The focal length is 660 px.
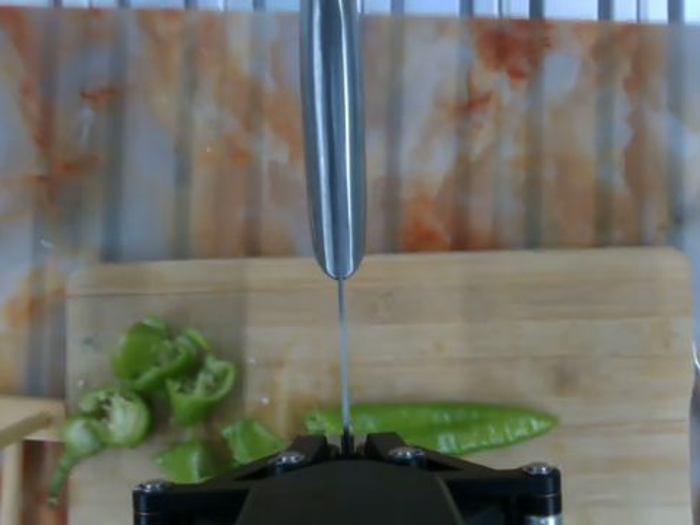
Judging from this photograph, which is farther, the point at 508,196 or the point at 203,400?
the point at 508,196

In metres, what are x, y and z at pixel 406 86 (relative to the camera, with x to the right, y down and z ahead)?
(0.032, -0.101, 0.382)

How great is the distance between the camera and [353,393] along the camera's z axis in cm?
35.6

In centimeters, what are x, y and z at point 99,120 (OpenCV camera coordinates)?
(-14.5, -8.2, 38.5)

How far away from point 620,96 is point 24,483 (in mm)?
402

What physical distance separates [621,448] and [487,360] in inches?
3.33

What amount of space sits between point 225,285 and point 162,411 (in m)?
0.076

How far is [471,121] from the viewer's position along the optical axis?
380 mm

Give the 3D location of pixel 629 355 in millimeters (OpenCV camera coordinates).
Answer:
(150, 50, 355)

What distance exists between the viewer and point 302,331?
359mm

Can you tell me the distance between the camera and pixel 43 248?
0.381 meters

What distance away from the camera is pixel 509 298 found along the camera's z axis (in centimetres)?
35.8

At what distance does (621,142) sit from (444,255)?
123 mm

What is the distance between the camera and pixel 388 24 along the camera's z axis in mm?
384

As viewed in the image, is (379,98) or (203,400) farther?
(379,98)

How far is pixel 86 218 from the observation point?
0.382 meters

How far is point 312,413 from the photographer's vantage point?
351 millimetres

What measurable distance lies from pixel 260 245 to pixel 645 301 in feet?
0.704

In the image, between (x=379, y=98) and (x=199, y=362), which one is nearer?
(x=199, y=362)

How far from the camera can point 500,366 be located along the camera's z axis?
1.166 ft

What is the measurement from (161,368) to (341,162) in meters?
0.216
